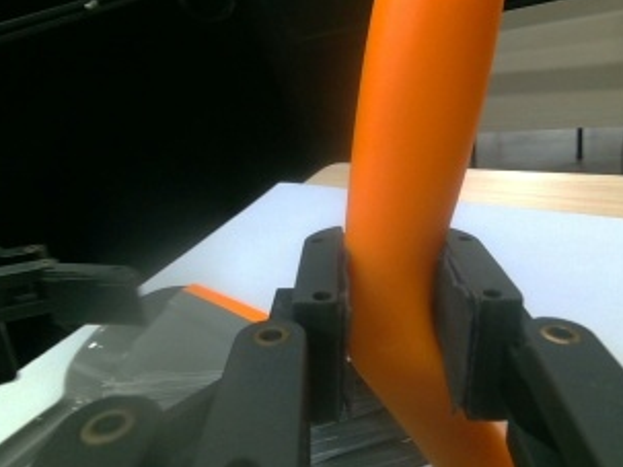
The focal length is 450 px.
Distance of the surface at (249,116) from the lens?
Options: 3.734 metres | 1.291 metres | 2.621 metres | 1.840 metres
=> 1.291 metres
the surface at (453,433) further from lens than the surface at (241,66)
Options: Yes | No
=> No
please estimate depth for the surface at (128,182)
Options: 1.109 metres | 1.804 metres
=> 1.109 metres
